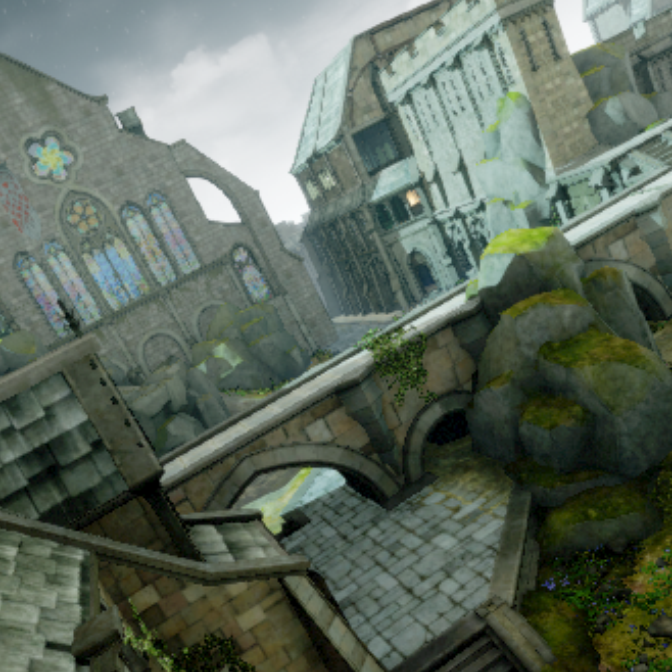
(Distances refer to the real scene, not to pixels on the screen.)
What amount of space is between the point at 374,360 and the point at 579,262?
26.4 ft

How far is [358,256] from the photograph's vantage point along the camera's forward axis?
5807cm

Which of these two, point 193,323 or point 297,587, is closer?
point 297,587

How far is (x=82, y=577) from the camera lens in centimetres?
1084

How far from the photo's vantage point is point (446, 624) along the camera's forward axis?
1597 cm

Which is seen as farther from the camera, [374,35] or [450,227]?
[374,35]

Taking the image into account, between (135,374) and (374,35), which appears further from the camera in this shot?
(374,35)

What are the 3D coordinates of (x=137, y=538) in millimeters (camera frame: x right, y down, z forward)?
(-4340, 4454, 13745)

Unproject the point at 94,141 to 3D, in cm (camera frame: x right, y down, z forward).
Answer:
(-1838, -1439, 5170)

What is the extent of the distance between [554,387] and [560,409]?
3.16 ft

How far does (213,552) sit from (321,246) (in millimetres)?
52201

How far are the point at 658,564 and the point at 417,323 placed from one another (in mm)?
13455

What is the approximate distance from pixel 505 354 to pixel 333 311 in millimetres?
47394

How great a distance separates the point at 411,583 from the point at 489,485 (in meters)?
5.05

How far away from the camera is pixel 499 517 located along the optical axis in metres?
19.6

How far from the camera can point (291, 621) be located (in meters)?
13.9

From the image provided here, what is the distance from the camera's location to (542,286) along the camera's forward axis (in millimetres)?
23099

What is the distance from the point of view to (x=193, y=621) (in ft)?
43.2

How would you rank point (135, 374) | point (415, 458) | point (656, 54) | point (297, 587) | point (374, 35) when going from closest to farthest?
point (297, 587), point (415, 458), point (656, 54), point (135, 374), point (374, 35)

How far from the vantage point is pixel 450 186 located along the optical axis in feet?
159

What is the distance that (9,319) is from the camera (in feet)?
162

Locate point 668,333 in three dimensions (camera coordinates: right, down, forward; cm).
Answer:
(1327, 7, 2661)

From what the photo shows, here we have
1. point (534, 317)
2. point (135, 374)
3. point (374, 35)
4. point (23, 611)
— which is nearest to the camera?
point (23, 611)
